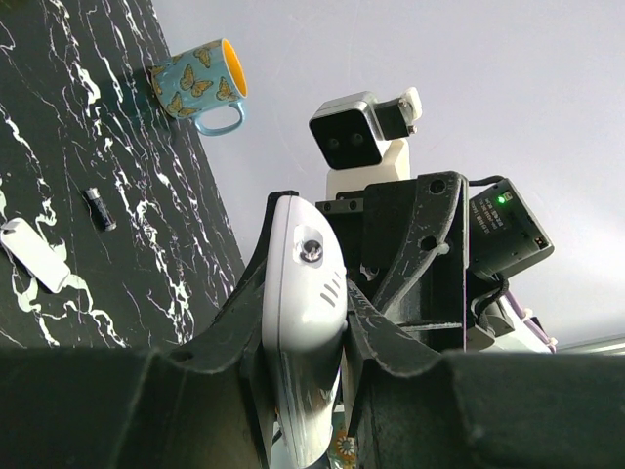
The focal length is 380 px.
For the log: distance between the point at column 15, row 199 and the point at column 514, row 113? [cm]
Answer:
72.1 centimetres
How much distance separates the camera from the point at column 55, row 104? [cm]
Answer:
34.4 centimetres
i need the depth for the point at column 592, row 191
[cm]
Answer:
69.3 centimetres
Range to the point at column 15, row 199? [cm]
Answer:
28.1 centimetres
Which would the camera see as farther away: the point at column 447, row 177 or the point at column 62, row 61?
Answer:
the point at column 62, row 61
Which is closer: the point at column 514, row 113, the point at column 197, row 328?
Answer:
the point at column 197, row 328
Determine the distance from the point at column 447, row 177 to the point at column 197, row 328. [cm]
Answer:
40.3 centimetres
how far is it the point at column 592, row 191 to the point at column 55, row 104
[cm]
Answer:
82.7 centimetres
